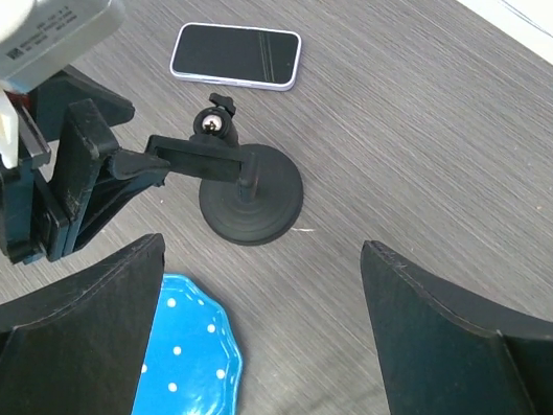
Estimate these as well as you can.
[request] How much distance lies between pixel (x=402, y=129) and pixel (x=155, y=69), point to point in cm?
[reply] about 30.4 centimeters
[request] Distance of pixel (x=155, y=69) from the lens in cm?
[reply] about 49.6 centimeters
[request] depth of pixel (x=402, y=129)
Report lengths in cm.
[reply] about 45.0 centimeters
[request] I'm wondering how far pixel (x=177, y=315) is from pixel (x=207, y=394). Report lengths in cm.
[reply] about 8.1 centimeters
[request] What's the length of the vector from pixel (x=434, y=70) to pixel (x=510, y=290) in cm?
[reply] about 24.9 centimeters
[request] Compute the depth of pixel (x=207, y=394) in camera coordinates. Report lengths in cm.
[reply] about 39.2 centimeters
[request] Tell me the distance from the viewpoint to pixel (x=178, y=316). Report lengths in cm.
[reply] about 41.3 centimeters
